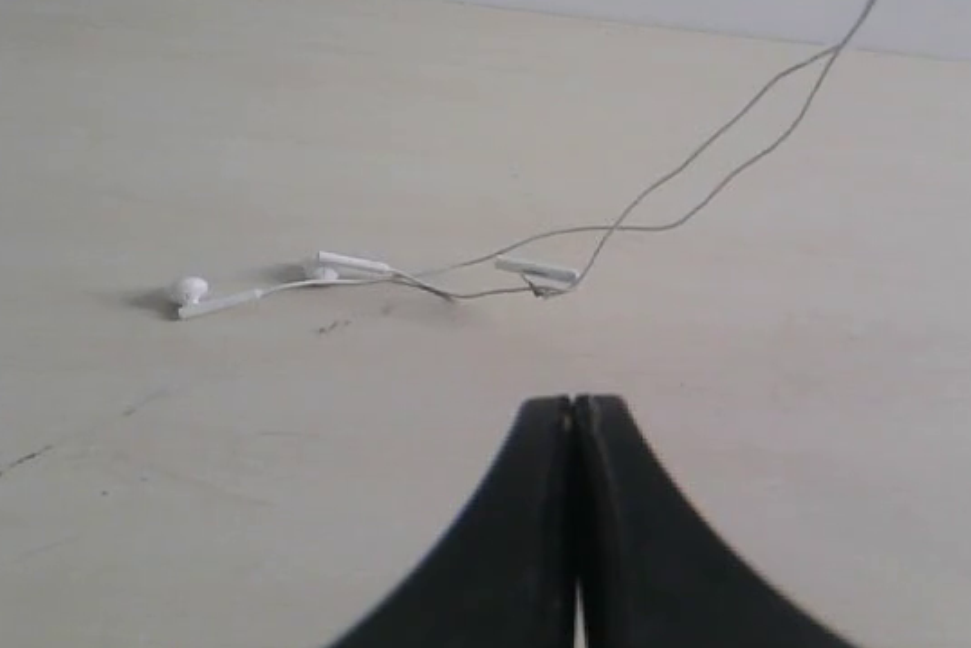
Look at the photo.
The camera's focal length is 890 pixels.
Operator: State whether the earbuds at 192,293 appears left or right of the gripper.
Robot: left
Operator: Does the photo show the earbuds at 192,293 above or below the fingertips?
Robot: above
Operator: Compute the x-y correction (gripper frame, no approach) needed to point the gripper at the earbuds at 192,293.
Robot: left by 16.0 centimetres, then down by 9.0 centimetres
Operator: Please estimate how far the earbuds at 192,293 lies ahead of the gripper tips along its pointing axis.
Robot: about 24.7 centimetres
